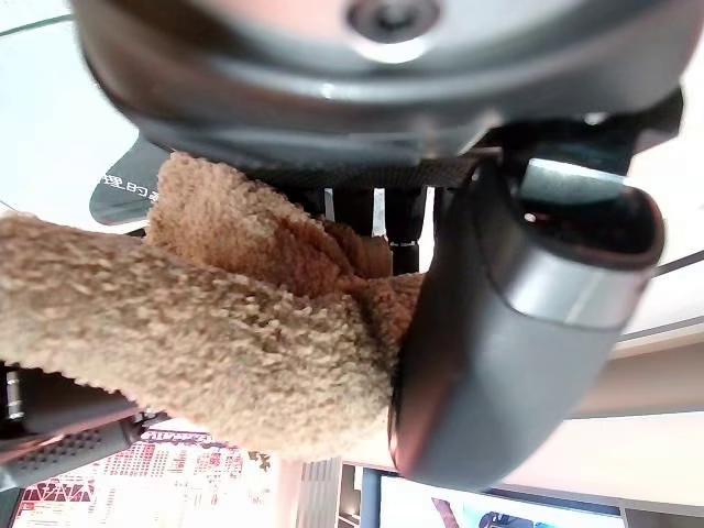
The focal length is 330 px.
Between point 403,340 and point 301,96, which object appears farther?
point 403,340

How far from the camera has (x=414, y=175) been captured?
0.260ft

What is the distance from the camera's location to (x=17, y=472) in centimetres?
14.6

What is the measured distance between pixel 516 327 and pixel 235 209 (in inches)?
2.52

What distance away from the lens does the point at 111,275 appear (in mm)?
64

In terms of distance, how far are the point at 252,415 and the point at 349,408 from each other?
21 mm

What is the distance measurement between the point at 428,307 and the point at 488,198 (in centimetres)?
2.6

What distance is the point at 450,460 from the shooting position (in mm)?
76

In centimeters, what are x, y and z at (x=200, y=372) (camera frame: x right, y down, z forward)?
(-3.4, 1.9, 6.7)

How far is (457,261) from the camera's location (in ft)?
0.195

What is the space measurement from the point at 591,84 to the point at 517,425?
6.0 centimetres

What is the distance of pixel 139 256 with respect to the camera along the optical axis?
0.067 meters

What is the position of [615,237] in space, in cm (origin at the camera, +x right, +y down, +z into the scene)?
(3.8, -0.6, 5.1)

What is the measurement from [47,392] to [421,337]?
0.150m

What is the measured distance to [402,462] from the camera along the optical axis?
87mm

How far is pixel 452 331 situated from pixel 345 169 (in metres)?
0.039

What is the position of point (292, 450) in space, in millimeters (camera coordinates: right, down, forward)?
(-17, 39, 75)

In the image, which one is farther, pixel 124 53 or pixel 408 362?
pixel 408 362

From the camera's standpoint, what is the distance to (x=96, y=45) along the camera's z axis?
41 mm

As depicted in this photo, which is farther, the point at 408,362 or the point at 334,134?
the point at 408,362

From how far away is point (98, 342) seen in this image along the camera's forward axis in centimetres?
6.2
